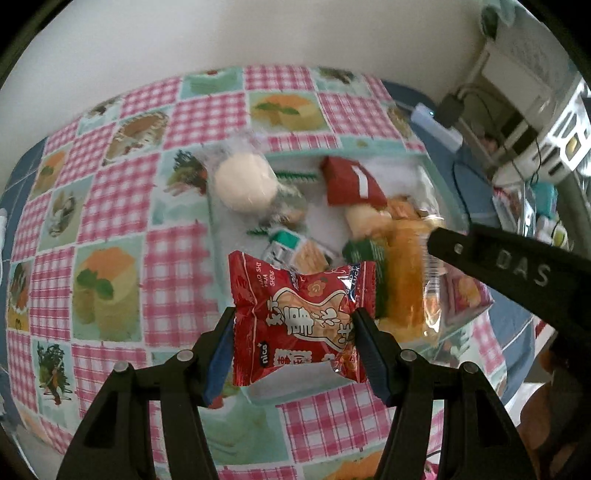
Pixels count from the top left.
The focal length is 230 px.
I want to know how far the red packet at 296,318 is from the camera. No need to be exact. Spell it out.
ten centimetres
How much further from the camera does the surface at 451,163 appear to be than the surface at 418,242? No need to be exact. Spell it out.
seventeen centimetres
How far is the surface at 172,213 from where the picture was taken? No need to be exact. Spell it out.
twenty-two centimetres
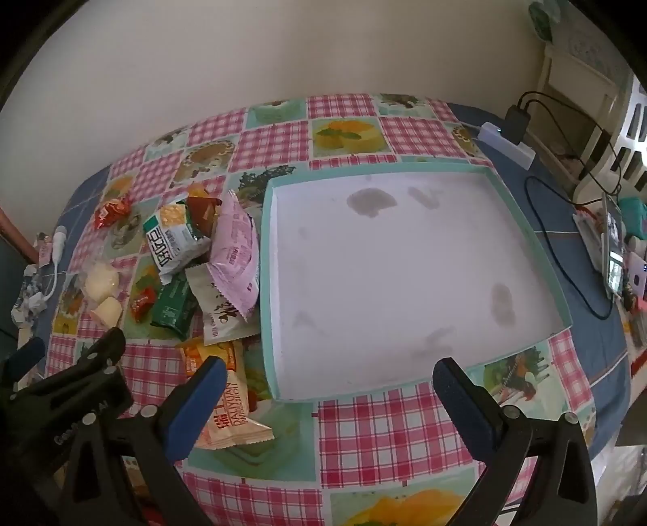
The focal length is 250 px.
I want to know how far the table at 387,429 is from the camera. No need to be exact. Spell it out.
sixteen centimetres
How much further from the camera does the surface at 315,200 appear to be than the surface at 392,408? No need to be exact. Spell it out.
ten centimetres
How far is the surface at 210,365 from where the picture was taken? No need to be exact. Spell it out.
nine centimetres
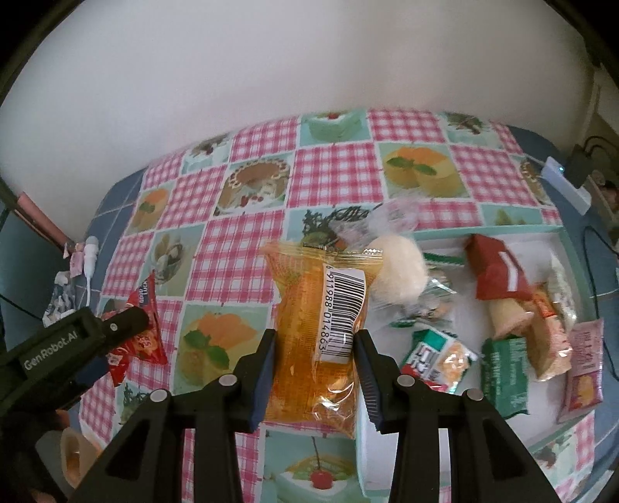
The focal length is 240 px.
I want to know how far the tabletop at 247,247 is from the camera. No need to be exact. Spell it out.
twenty-eight centimetres
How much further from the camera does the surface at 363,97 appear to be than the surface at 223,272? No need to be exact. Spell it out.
seven centimetres
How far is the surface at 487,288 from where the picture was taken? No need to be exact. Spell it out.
sixteen centimetres
